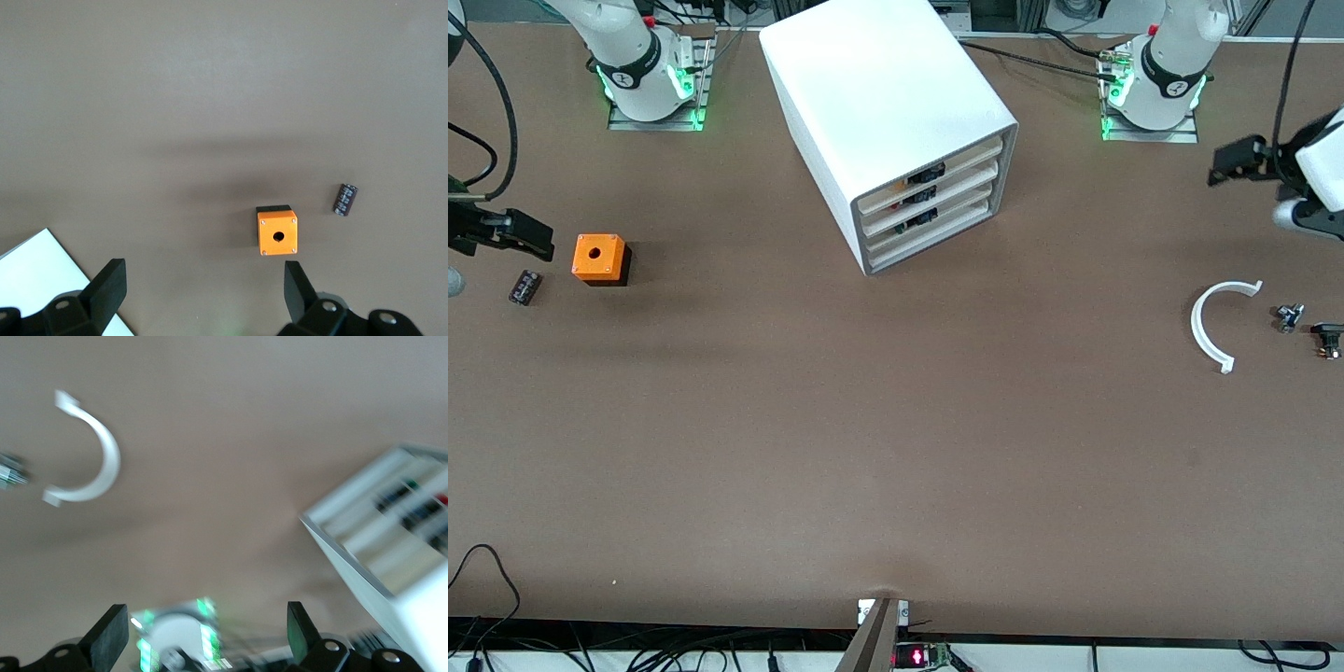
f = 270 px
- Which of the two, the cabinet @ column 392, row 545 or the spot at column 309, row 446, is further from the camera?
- the spot at column 309, row 446
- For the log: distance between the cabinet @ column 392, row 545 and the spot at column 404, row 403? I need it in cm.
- about 30.8 cm
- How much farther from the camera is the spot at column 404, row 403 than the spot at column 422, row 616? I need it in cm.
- about 18.9 cm
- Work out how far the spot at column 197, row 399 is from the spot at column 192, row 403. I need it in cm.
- about 1.1 cm
